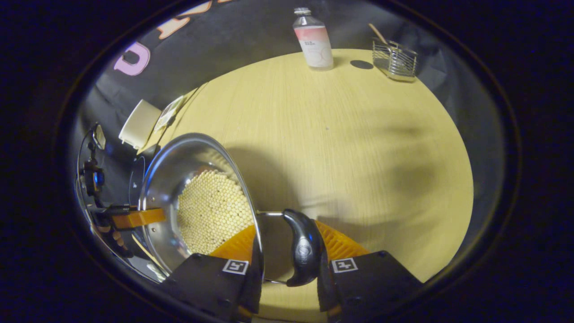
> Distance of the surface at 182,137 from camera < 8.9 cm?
no
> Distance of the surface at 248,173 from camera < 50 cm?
yes
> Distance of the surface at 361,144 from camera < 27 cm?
yes
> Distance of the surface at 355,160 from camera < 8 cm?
no
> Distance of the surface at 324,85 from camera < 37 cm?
yes
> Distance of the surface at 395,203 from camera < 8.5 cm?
no
